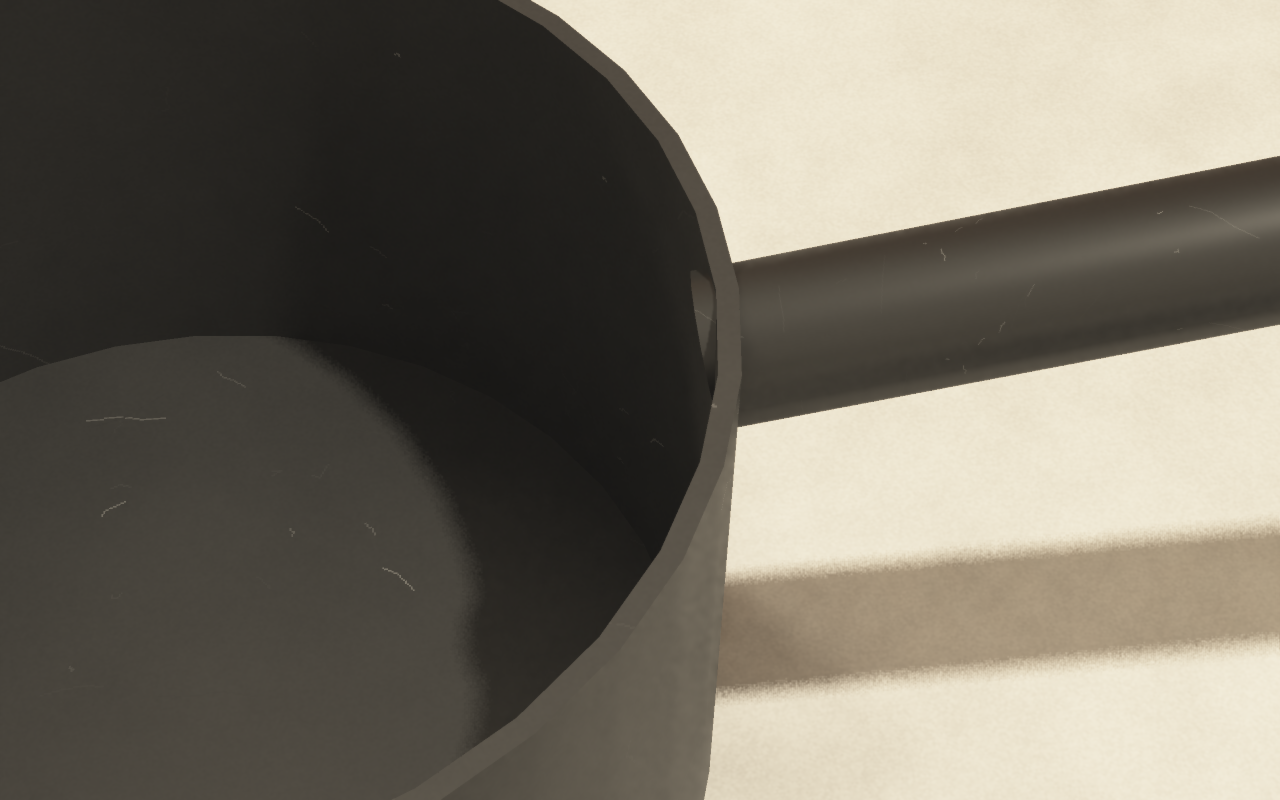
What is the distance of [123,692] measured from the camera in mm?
395

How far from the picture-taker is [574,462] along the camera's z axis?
0.424 m

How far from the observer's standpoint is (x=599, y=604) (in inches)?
15.95

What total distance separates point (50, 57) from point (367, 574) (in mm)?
96

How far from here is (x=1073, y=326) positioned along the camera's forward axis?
32.2 cm

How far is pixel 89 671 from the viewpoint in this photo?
397 millimetres

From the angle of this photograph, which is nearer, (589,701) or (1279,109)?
(589,701)

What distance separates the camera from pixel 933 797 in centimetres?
38.7

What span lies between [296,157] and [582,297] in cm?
5.5

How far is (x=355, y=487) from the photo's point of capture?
42.1 cm

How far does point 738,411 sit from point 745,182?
0.156 m

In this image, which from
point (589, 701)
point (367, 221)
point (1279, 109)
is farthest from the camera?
point (1279, 109)

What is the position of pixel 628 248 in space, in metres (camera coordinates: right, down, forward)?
(-0.002, -0.022, 0.369)

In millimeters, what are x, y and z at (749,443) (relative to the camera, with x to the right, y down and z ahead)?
(19, 7, 431)

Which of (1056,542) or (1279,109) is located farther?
(1279,109)

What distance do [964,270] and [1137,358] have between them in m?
0.130

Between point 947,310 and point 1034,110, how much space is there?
0.172 m

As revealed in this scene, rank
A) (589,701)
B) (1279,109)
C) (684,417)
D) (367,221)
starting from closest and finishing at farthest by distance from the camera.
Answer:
(589,701) < (684,417) < (367,221) < (1279,109)

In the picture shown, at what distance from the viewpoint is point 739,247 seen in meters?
0.461

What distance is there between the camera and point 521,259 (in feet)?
1.312

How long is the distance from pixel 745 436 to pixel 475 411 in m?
0.047

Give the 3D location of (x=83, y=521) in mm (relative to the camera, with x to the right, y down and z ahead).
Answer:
(-92, 20, 416)
